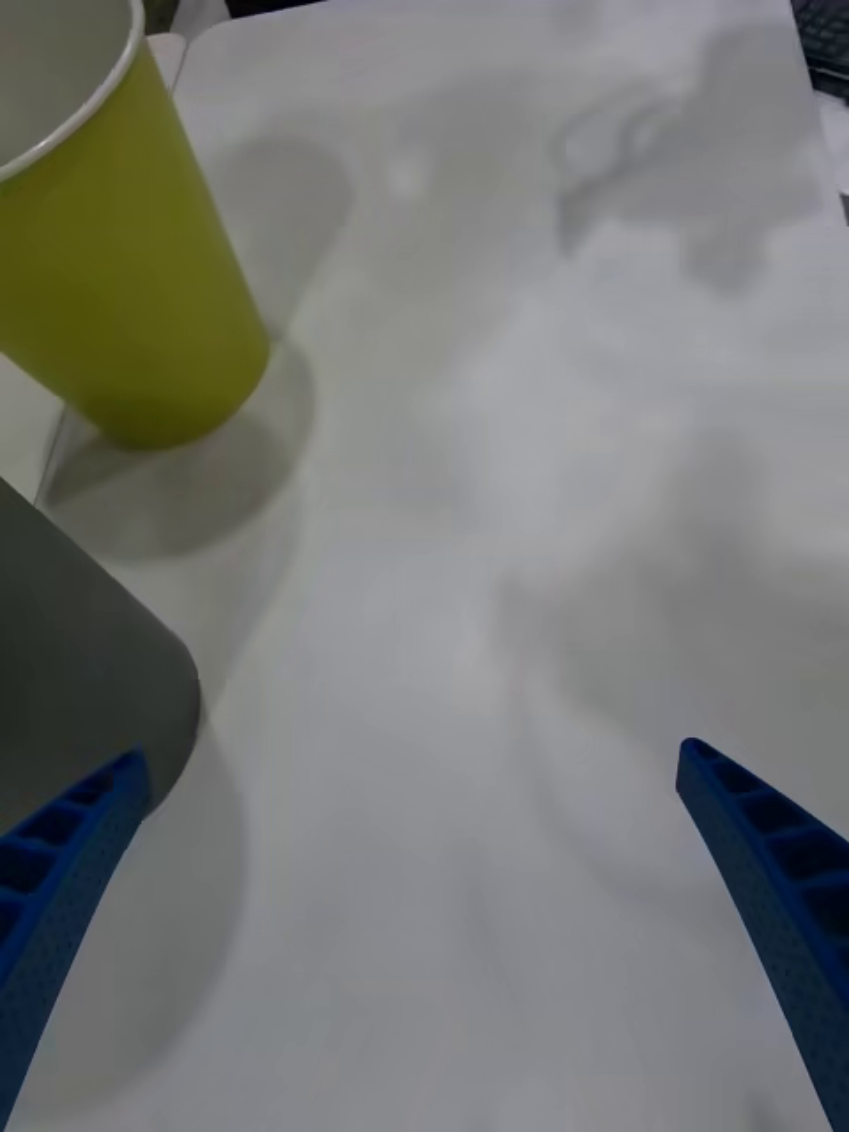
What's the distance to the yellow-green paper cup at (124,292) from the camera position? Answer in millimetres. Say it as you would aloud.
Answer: three hundred ninety-seven millimetres
